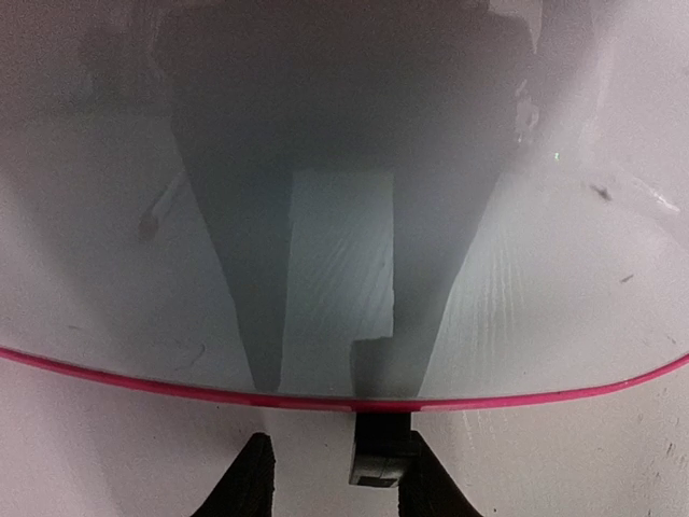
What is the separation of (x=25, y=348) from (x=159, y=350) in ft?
0.189

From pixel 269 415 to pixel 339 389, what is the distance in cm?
2.2

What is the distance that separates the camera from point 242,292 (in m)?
0.081

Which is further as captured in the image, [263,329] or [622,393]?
[622,393]

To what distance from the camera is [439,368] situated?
9.2 centimetres

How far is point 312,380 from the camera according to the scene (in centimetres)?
9.3

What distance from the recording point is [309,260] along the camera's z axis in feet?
0.253

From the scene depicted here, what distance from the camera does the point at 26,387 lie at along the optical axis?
0.091 m

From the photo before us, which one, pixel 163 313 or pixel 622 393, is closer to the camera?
pixel 163 313

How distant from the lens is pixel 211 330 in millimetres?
85

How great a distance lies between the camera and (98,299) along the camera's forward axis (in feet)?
0.282

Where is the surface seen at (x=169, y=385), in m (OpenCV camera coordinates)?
(-0.047, 0.036, 0.094)

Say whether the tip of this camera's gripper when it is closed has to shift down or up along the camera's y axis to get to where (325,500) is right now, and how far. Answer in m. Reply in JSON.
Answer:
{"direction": "down", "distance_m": 0.021}

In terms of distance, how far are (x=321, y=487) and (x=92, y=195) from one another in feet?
0.333

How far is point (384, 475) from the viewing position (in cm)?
8.1

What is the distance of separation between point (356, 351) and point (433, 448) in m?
0.044

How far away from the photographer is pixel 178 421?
96 mm

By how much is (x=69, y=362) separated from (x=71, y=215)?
0.050 m

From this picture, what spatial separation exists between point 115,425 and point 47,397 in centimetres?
2.8

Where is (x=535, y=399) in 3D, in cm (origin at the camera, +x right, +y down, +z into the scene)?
(6.6, 4.6, 10.5)

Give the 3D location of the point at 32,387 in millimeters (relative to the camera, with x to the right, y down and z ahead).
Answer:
(-103, 43, 91)

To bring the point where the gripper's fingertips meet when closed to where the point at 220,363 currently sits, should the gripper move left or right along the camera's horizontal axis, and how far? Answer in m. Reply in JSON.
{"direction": "left", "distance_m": 0.032}

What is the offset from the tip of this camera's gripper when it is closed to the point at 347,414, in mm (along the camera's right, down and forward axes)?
(1, -8, 4)

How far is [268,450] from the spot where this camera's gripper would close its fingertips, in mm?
22
